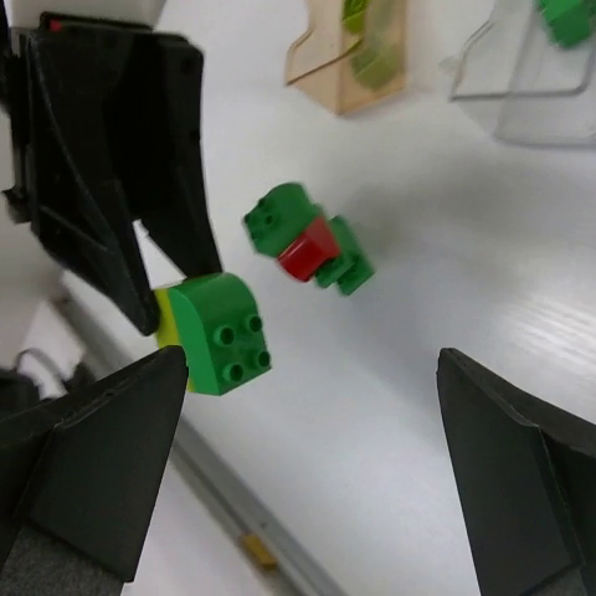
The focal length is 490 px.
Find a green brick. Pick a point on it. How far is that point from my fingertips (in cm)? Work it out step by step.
Where the fingertips would meet: at (309, 357), depth ≈ 14.9 cm
Green brick: at (214, 307), depth ≈ 20.2 cm
Forward = object depth - fingertip depth = 20.2 - 14.9 = 5.3 cm
Right of the fingertips ≈ -4.2 cm
Down from the fingertips ≈ -1.4 cm
Straight-line distance = sqrt(forward^2 + right^2 + down^2) = sqrt(5.3^2 + (-4.2)^2 + (-1.4)^2) = 6.9 cm
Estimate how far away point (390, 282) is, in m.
0.373
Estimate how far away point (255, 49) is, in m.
0.551
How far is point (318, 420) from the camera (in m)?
0.392
